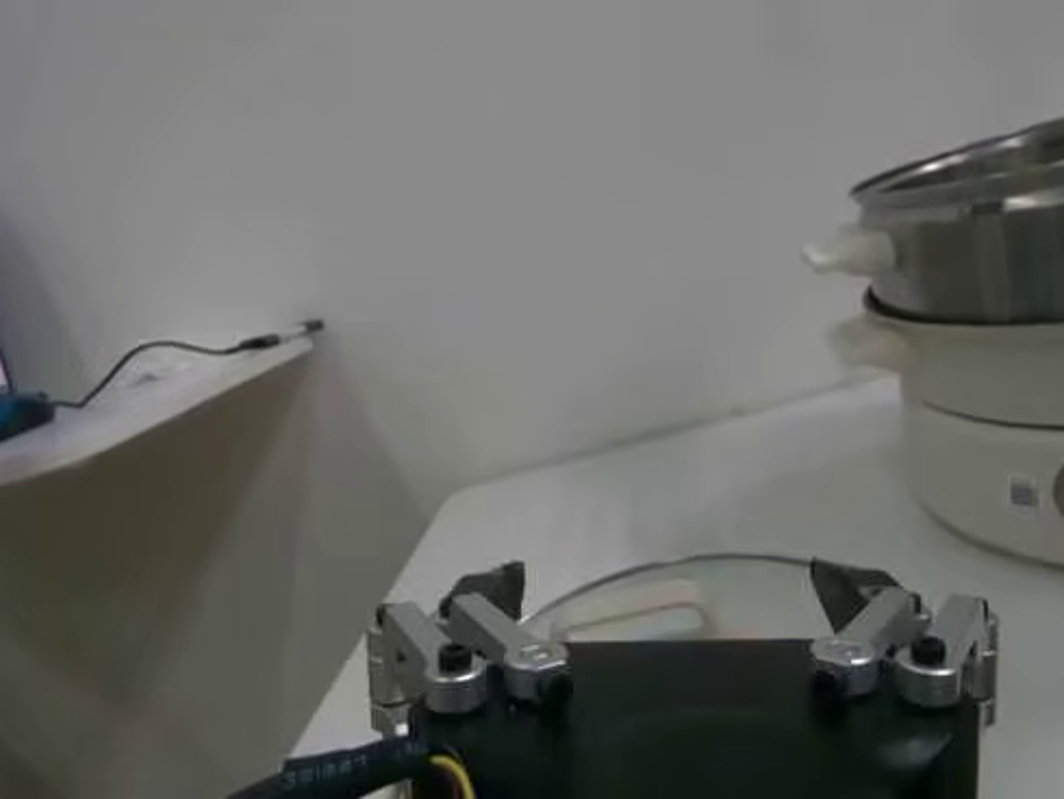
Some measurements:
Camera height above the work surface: 25 centimeters
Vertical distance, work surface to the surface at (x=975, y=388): 11 centimeters
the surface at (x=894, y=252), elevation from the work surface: 18 centimeters
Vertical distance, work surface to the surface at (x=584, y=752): 17 centimeters
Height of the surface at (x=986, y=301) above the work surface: 16 centimeters
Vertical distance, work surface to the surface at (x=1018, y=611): 0 centimeters
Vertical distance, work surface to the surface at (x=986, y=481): 5 centimeters
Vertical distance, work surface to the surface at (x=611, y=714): 17 centimeters
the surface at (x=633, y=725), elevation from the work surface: 17 centimeters
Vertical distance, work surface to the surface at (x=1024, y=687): 0 centimeters
